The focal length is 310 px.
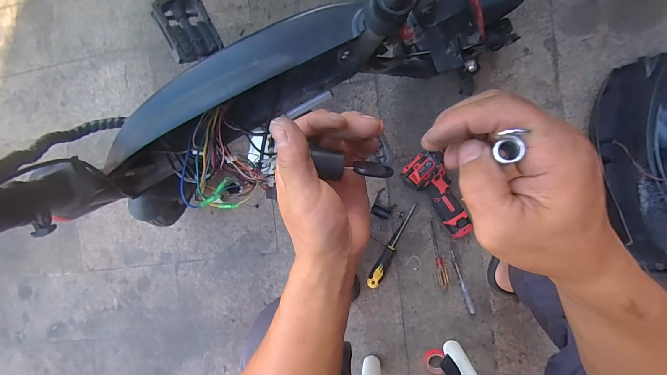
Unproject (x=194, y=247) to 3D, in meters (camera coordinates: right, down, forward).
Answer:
(-0.372, 0.160, 0.830)

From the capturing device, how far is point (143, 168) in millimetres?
453

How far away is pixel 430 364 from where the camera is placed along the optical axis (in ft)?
2.399

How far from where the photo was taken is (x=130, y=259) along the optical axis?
861 mm

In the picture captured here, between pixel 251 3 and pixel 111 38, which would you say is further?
pixel 111 38

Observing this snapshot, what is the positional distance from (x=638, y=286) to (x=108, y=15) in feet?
3.861

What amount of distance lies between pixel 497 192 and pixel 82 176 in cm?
40.5

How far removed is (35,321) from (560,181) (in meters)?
1.282

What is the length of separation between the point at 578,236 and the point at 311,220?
14.9 centimetres

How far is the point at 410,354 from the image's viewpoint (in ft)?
2.458

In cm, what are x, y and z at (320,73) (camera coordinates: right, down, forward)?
(-1.7, -15.5, 42.3)

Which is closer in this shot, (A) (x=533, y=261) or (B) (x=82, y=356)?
(A) (x=533, y=261)

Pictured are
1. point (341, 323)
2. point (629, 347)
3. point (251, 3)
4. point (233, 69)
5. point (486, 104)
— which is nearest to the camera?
point (486, 104)

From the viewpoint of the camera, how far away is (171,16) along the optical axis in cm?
44.4

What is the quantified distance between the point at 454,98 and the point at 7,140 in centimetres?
125.8

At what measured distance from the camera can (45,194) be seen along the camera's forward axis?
31.6 cm

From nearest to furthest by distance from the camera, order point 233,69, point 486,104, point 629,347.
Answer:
point 486,104
point 629,347
point 233,69

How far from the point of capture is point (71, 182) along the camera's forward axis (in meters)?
0.341

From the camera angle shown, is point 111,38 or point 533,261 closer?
point 533,261

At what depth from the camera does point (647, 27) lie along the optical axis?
0.640 m

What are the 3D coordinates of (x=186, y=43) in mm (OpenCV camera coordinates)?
(-211, -207, 446)

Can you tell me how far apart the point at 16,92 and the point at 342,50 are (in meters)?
1.091

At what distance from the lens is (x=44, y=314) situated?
889 millimetres
